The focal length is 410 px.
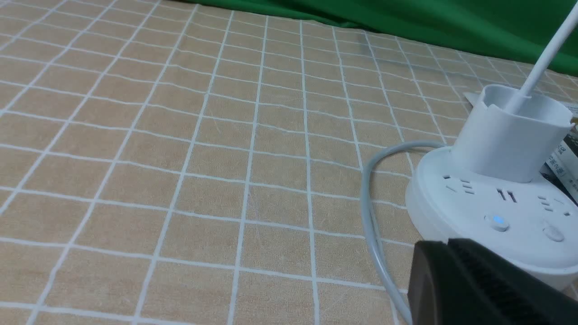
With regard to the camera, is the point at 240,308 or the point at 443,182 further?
the point at 443,182

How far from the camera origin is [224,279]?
0.819 feet

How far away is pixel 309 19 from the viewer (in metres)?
0.618

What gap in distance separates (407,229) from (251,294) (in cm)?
13.1

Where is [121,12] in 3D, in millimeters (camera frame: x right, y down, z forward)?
(-217, -199, 527)

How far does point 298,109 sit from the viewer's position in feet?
1.368

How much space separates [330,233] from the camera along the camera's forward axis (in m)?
0.292

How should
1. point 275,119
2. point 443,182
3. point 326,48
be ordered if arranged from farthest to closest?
point 326,48, point 275,119, point 443,182

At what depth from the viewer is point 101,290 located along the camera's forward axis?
0.760 ft

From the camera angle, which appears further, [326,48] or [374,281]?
[326,48]

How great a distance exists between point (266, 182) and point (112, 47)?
0.264 m

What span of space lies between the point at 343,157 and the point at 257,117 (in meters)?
0.094

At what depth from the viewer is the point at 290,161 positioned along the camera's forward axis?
0.348m

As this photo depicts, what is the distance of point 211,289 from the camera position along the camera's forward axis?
0.243 meters

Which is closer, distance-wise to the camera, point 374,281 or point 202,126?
point 374,281

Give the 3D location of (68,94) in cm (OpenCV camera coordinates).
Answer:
(-20.2, -6.6, 37.2)

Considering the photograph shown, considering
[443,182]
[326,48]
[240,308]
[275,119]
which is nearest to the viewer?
[240,308]

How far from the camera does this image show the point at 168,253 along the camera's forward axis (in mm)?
257

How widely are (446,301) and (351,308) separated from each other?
0.168 meters

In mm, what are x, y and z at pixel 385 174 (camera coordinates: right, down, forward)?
(83, 6, 356)

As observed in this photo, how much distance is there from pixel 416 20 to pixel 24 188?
0.541 m

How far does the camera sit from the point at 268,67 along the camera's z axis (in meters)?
0.478

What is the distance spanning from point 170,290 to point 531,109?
11.53 inches
